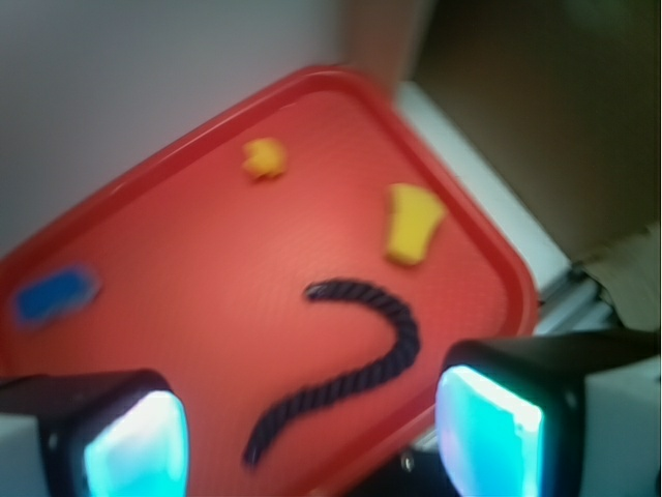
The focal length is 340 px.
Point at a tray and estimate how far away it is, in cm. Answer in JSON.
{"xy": [185, 280], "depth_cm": 28.6}
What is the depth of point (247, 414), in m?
0.259
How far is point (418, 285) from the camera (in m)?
0.276
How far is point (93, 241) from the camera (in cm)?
29.8
